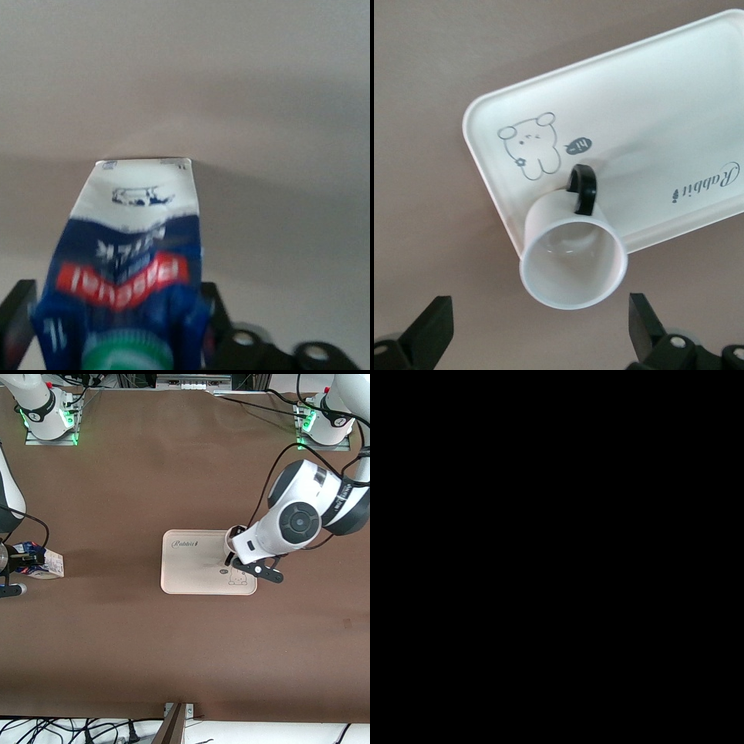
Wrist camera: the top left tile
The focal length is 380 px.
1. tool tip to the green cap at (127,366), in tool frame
right by 0.5cm; down by 0.6cm; back by 3.7cm
